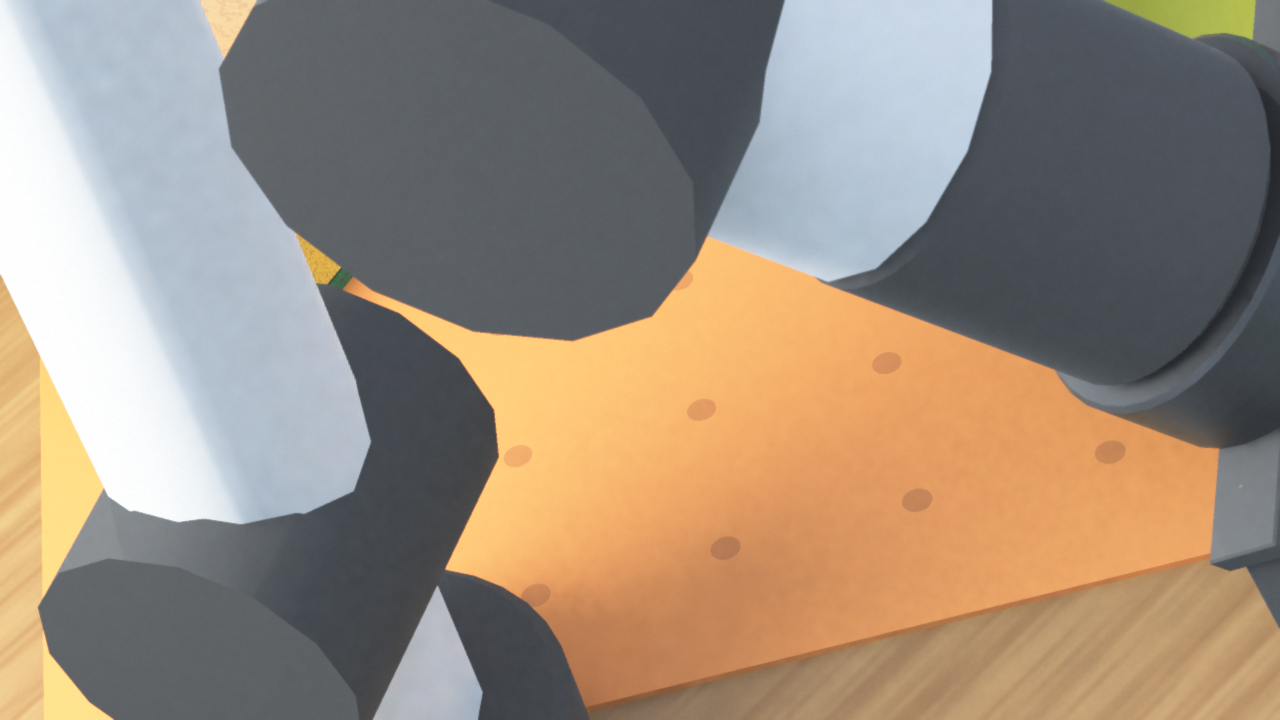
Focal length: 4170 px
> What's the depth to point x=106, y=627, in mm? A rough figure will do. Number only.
1003
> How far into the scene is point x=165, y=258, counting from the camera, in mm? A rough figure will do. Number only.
923
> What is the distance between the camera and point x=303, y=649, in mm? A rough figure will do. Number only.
980
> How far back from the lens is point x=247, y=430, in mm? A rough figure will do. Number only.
964
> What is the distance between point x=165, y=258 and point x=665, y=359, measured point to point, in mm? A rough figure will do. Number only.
299
